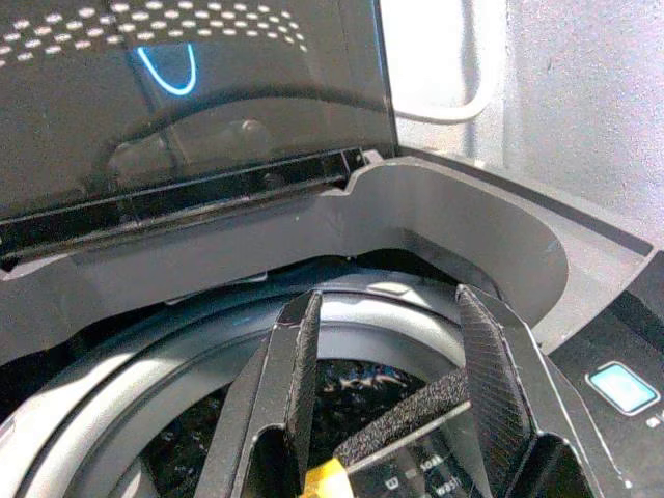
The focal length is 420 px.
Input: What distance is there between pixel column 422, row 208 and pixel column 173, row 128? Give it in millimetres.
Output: Approximately 243 mm.
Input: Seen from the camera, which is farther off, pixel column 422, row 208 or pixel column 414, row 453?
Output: Pixel column 422, row 208 is the farther one.
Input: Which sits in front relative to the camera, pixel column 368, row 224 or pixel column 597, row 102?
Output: Pixel column 368, row 224 sits closer.
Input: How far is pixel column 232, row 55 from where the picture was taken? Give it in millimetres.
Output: Somewhere near 382 mm.
